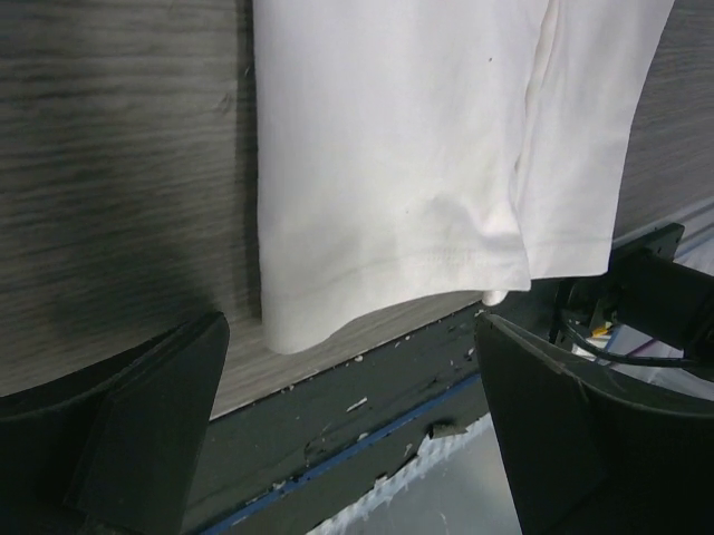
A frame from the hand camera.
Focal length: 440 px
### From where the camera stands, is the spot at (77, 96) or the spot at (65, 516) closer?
the spot at (65, 516)

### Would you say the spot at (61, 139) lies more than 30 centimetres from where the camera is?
no

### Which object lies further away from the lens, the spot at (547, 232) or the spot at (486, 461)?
the spot at (486, 461)

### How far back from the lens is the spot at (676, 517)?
6.2 centimetres

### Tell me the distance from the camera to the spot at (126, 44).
10.5 centimetres

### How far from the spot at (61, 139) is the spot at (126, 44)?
2.8 centimetres

